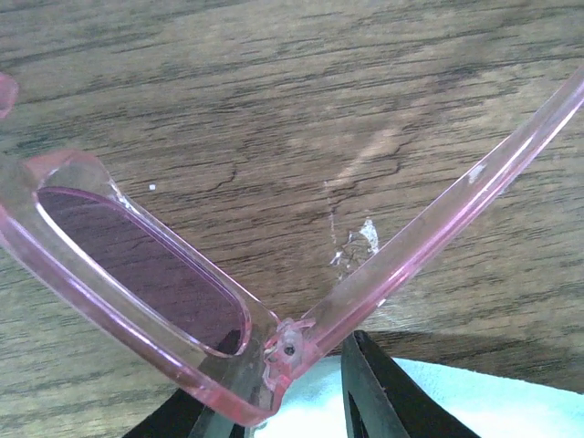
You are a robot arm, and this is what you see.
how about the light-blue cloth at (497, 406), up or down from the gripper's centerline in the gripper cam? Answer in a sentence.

The answer is down.

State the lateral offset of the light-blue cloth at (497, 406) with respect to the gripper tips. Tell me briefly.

0.060 metres to the right, roughly.

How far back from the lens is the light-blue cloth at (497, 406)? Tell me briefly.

0.106 metres or so.

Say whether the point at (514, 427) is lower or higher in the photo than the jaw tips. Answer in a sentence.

In the photo, the point at (514, 427) appears lower than the jaw tips.

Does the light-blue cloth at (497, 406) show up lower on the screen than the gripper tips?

Yes.

